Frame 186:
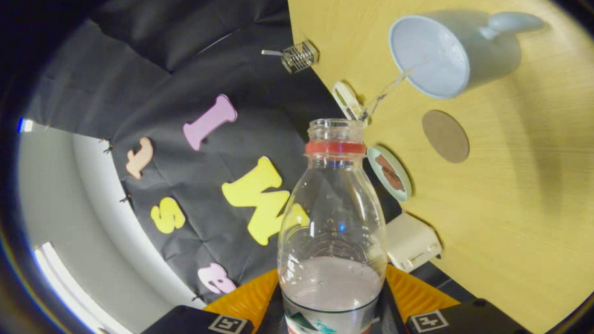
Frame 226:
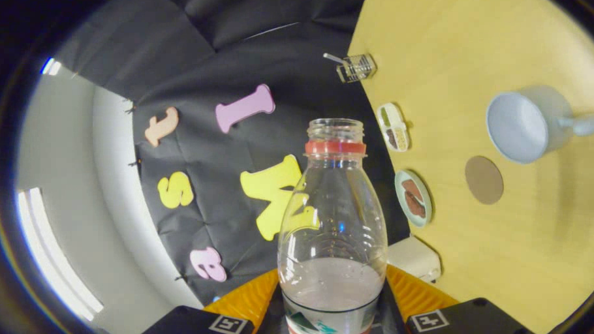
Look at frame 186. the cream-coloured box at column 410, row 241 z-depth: 494 mm
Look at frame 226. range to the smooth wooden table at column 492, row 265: 246 mm
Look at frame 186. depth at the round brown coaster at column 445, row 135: 280 mm
